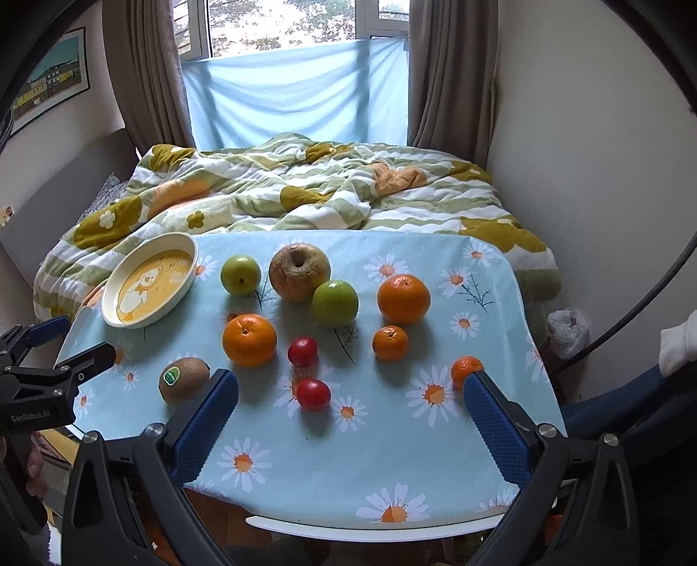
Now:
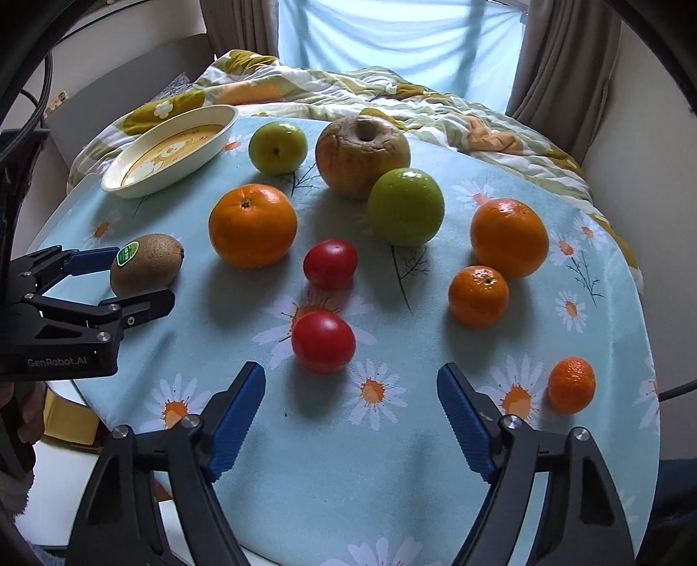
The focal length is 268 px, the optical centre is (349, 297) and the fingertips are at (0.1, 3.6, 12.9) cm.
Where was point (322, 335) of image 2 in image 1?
[312, 392]
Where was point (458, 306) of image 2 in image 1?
[379, 353]
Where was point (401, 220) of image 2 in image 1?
[334, 315]
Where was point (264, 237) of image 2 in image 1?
[262, 348]
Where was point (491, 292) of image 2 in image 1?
[394, 341]
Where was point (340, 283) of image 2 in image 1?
[311, 360]
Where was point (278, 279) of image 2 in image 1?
[275, 368]
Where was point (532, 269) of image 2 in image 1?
[424, 313]
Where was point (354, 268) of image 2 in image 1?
[316, 350]
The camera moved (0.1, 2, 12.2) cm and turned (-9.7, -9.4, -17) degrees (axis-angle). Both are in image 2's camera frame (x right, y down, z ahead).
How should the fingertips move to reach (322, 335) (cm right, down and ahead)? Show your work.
Match in image 1: (312, 392)
Lens distortion: too large to triangulate
Depth by eye ~ 12.5 cm
Right of the camera = (x - centre x) * depth / focal length = (322 - 349) * 12.5 / 268 = -1.3 cm
Down from the camera = (y - centre y) * depth / focal length = (335 - 297) * 12.5 / 268 = 1.8 cm
Offset = (right, down, depth) - fingertips = (-1.3, 1.8, 12.5) - (0.1, 3.6, 12.9) = (-1.4, -1.8, -0.4) cm
Between the fingers? no
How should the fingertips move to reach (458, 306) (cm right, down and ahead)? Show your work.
Match in image 1: (379, 353)
Lens distortion: too large to triangulate
Depth by eye ~ 14.5 cm
Right of the camera ~ 6.3 cm
Down from the camera ~ 0.5 cm
Offset = (right, down, depth) - fingertips = (6.3, 0.5, 14.5) - (0.1, 3.6, 12.9) = (6.2, -3.1, 1.6) cm
Between the fingers? no
